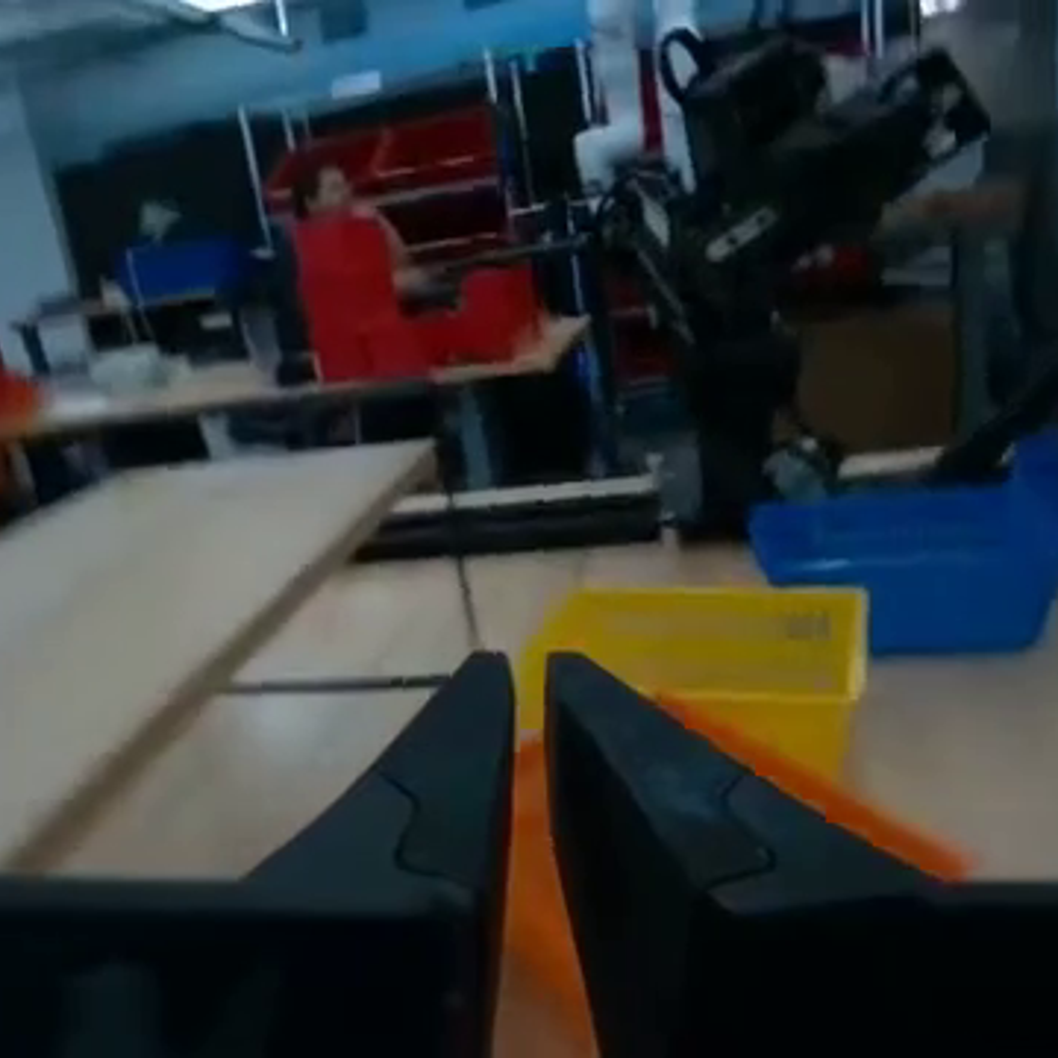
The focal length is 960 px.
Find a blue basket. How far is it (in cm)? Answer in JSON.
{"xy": [924, 533], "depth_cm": 58.0}
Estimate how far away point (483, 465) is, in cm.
273.7
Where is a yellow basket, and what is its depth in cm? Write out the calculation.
Pixel: (747, 650)
Edge pixels: (535, 637), (858, 684)
Span in pixels = √((858 − 535)² + (684 − 637)²) = 326 px
Real span ≈ 15.7 cm
Depth = focal length × real span / span in pixels = 960 × 15.7 / 326 = 46.2 cm
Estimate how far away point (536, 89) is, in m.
4.602
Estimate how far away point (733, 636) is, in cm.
48.5
